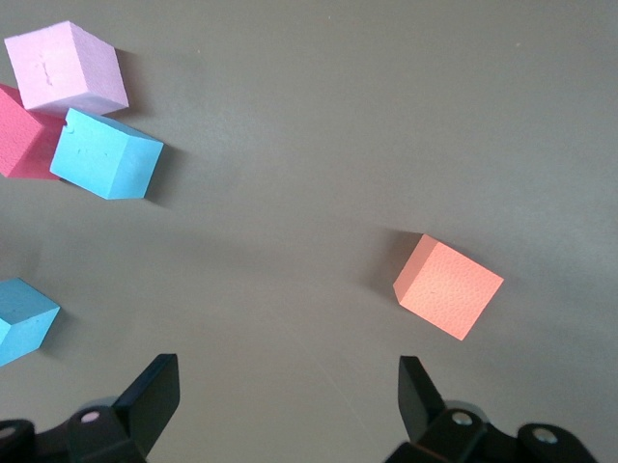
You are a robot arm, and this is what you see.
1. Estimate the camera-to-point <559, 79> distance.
328 millimeters.
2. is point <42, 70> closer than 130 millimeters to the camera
no
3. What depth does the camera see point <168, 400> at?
Point <168, 400> sits about 142 millimeters away.
